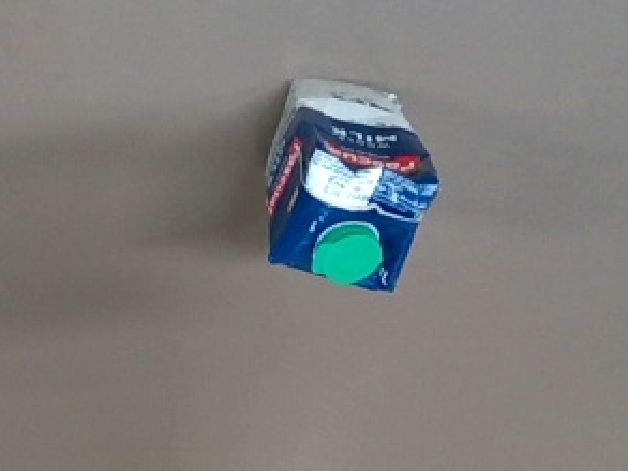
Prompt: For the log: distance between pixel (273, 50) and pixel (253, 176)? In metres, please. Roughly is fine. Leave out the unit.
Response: 0.09

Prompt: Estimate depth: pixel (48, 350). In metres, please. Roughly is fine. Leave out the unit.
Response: 0.62

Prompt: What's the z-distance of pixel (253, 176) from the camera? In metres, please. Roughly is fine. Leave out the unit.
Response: 0.60

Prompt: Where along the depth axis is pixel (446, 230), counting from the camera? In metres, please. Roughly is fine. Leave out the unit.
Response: 0.62

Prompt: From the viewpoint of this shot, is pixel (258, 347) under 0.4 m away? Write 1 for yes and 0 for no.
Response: 0

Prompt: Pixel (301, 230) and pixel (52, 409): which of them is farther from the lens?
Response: pixel (52, 409)

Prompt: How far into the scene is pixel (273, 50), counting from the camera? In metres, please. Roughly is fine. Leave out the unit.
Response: 0.57

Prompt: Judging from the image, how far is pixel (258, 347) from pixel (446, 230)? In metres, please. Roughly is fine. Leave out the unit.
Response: 0.16

